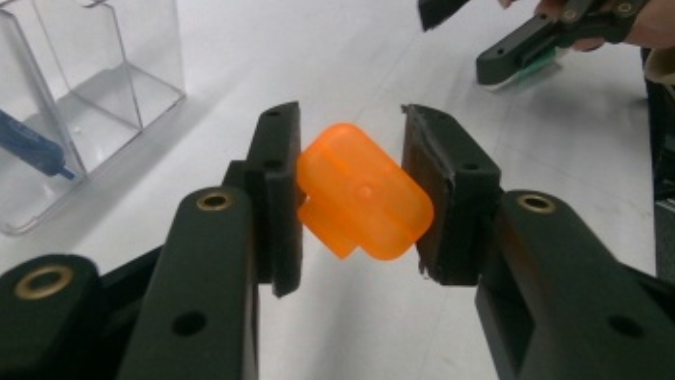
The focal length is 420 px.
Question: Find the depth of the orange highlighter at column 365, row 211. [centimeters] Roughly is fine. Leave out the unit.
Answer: 9

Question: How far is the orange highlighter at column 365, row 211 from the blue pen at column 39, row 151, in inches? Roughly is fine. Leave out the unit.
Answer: 7

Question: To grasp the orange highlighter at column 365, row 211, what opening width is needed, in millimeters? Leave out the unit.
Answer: 31

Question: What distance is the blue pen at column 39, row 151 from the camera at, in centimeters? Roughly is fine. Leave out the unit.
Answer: 19

